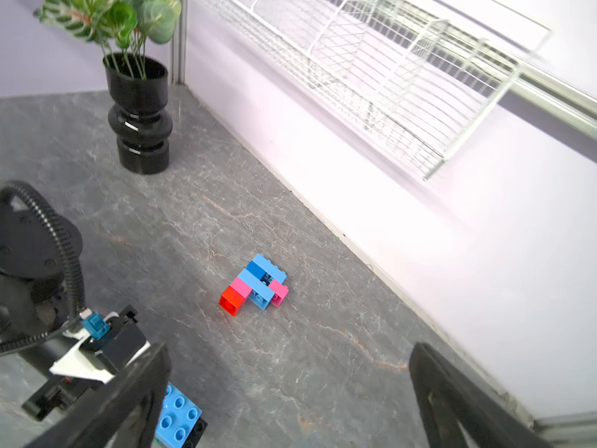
point-to-point distance the black brick at (199,430)–the spot at (76,18) - 17.9 inches
direct distance the black vase at (140,117)–the oblong light blue brick at (175,419) - 16.5 inches
the black vase at (140,117) camera range - 16.4 inches
farthest of the black brick at (199,430) and the spot at (106,245) - the spot at (106,245)
distance camera to the spot at (141,297) - 14.2 inches
which nearer the oblong light blue brick at (175,419) vs the spot at (322,296) - the oblong light blue brick at (175,419)
camera proximity the spot at (76,18) vs the spot at (509,307) - the spot at (76,18)
